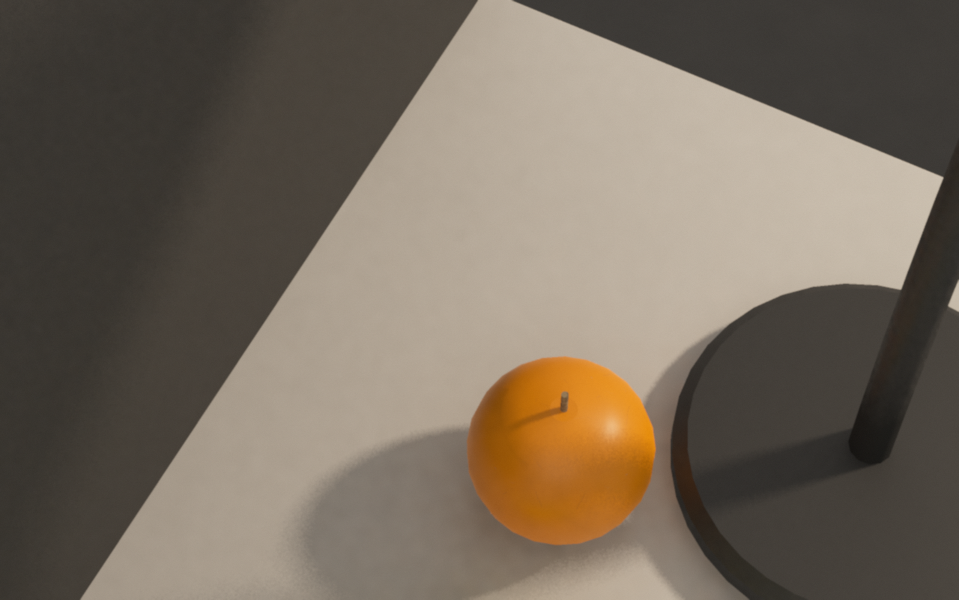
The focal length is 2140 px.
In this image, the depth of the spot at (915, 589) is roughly 0.72 metres.
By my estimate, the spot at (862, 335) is 0.77 metres from the camera.
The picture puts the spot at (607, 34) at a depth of 1.79 metres.
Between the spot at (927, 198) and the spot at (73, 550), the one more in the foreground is the spot at (73, 550).
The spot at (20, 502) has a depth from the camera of 0.66 metres.
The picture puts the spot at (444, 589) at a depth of 0.74 metres.
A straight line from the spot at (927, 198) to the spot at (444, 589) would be 0.25 metres long.
